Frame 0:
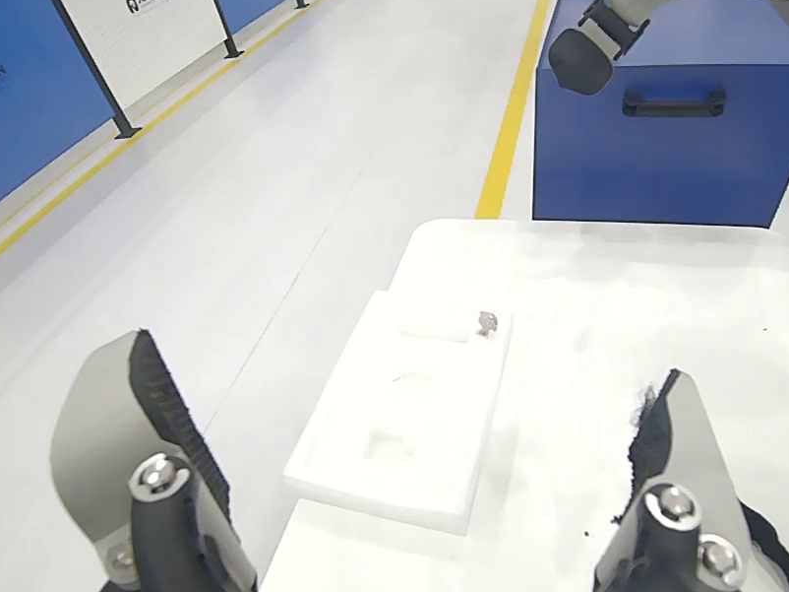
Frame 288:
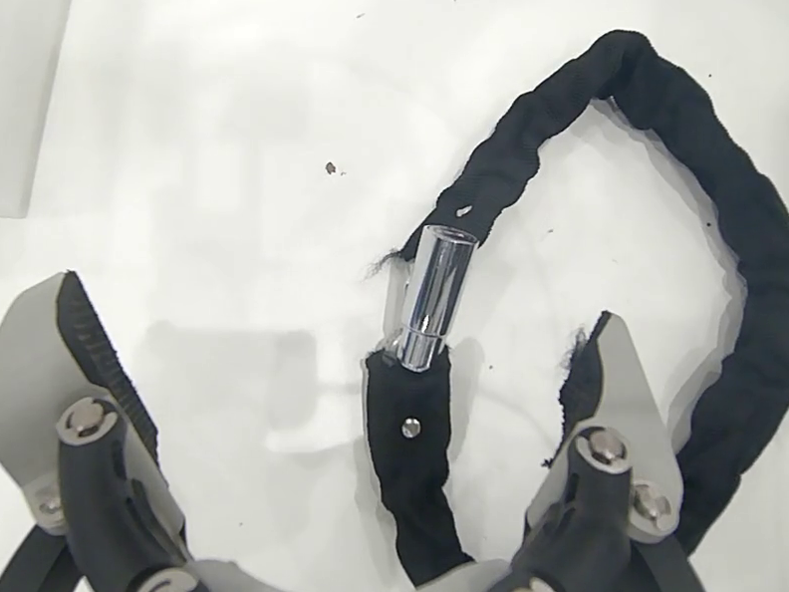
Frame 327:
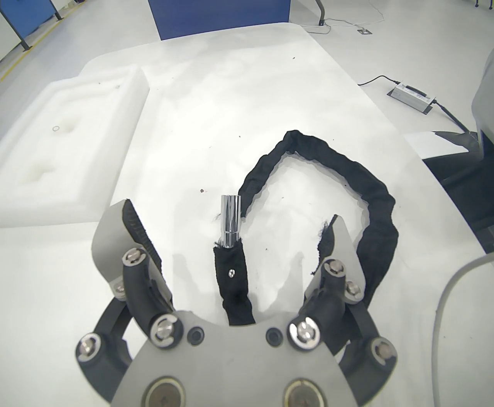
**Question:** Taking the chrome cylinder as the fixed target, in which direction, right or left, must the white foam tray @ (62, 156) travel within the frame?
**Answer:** right

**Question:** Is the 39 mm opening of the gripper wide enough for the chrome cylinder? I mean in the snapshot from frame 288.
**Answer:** yep

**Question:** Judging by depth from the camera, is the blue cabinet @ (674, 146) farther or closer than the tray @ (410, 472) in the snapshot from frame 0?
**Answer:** farther

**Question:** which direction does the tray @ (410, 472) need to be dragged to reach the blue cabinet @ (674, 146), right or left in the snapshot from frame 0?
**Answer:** right

